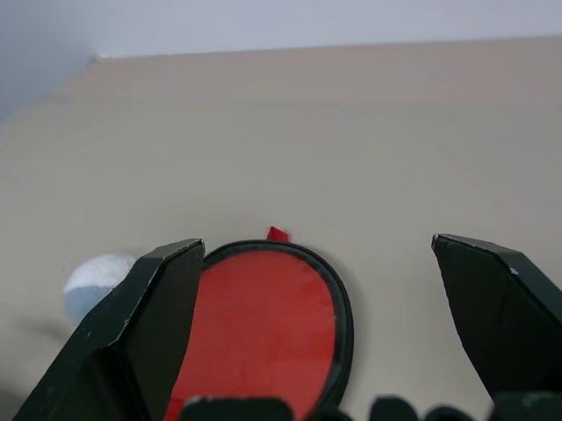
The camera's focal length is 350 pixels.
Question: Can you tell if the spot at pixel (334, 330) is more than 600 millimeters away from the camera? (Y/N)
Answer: N

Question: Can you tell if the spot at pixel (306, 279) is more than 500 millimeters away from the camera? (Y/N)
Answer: N

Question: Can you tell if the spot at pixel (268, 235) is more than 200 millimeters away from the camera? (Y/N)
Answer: Y

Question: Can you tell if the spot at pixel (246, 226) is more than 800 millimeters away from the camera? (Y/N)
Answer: N

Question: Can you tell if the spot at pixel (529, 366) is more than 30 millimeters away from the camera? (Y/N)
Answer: Y

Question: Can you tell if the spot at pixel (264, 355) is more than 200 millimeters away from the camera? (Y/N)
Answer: Y

